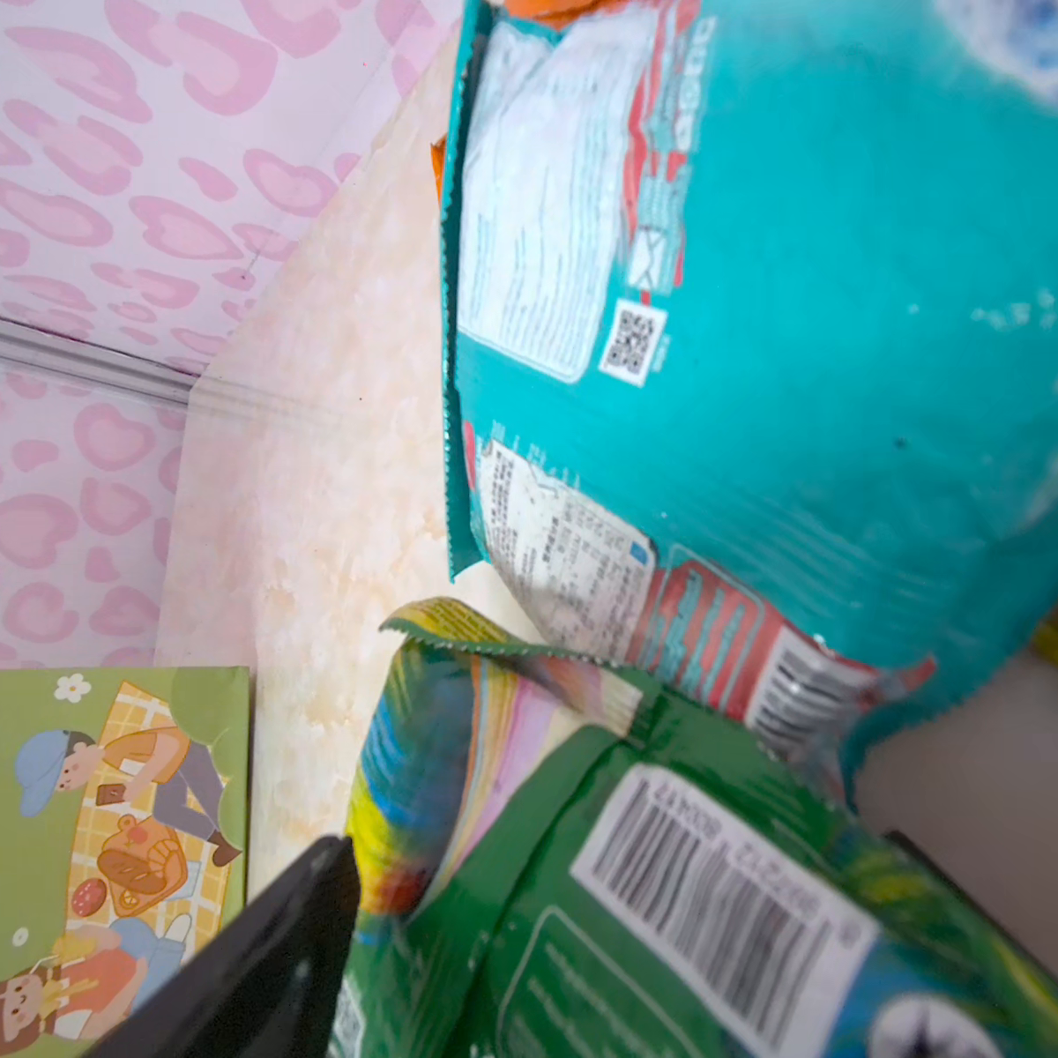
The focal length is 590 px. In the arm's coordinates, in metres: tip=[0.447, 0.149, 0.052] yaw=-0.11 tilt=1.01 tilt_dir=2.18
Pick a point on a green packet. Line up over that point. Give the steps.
Green packet: at (588, 953)
Where the gripper would land: (597, 871)
Gap right in the picture ≈ 0.013 m
Gap up in the picture ≈ -0.004 m
Picture right, in the arm's axes = (cos(yaw), sin(yaw)) = (cos(-0.11), sin(-0.11)) = (0.994, -0.110)
Picture up, in the arm's axes = (-sin(yaw), cos(yaw)) = (0.110, 0.994)
Move = gap right × picture right + gap up × picture up = 0.013 × (0.994, -0.110) + (-0.004) × (0.110, 0.994) = (0.012, -0.005) m
Goal = tip + move = (0.447, 0.149) + (0.012, -0.005) = (0.459, 0.144) m
Distance to move = √(0.012² + (-0.005)²) = 0.013 m
Lined up to begin with (within 0.02 m)? 0.013 < 0.02, so yes
